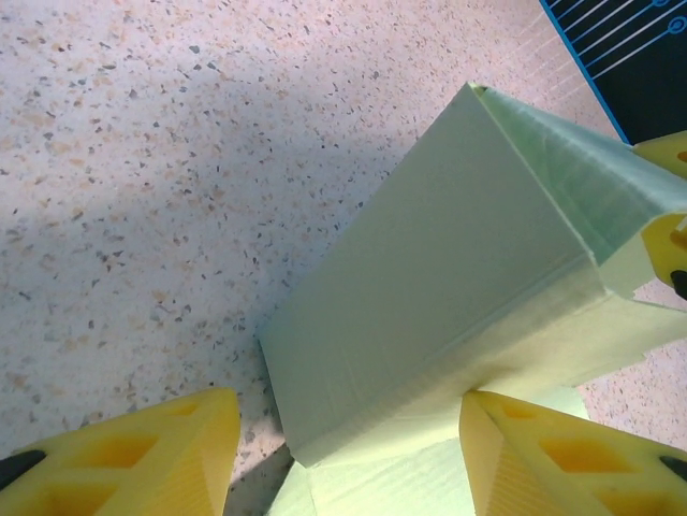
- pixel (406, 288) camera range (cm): 9.0
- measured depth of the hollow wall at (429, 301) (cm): 8.4
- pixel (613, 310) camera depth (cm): 6.9
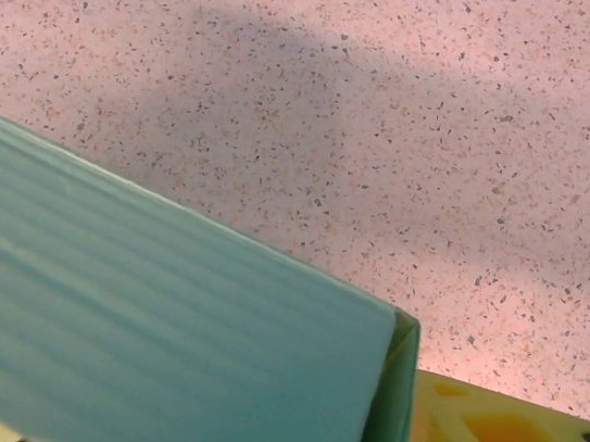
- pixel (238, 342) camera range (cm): 7.2
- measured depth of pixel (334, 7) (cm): 26.8
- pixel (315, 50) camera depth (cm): 26.3
